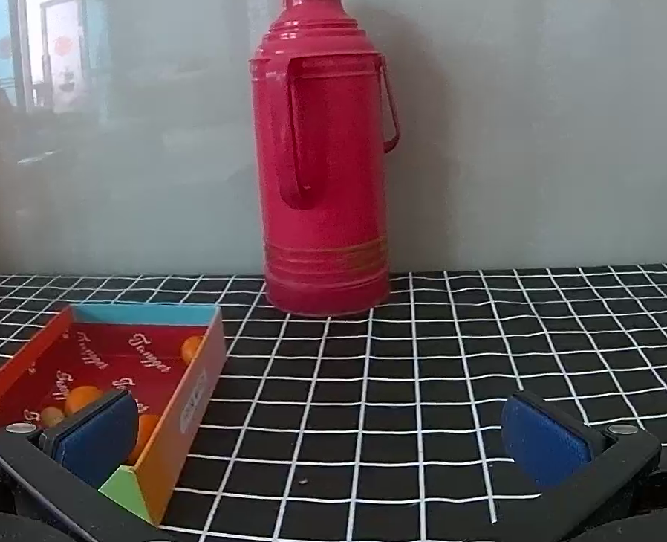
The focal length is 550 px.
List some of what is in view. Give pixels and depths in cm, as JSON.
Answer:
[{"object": "checked tablecloth", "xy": [470, 372], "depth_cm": 48.9}]

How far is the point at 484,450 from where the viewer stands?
38.7cm

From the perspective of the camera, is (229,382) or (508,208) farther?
(508,208)

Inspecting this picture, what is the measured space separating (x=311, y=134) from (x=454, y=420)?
0.994 feet

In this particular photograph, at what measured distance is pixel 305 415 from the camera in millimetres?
442

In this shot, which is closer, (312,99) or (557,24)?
(312,99)

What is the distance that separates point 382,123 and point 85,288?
45.4 cm

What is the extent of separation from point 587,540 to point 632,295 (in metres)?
0.652

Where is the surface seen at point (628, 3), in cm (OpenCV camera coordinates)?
(39.1, -35.0, 59.7)

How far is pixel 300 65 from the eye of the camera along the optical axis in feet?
1.682

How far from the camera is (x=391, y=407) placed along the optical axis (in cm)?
45.0

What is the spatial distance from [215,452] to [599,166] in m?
0.591

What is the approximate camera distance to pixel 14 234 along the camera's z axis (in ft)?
2.568

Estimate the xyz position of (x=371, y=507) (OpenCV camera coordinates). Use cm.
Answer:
(2.6, 15.4, 34.0)

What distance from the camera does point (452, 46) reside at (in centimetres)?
64.4

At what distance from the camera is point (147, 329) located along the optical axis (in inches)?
20.58

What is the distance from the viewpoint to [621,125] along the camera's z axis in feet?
2.145

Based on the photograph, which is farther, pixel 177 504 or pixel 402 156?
pixel 402 156
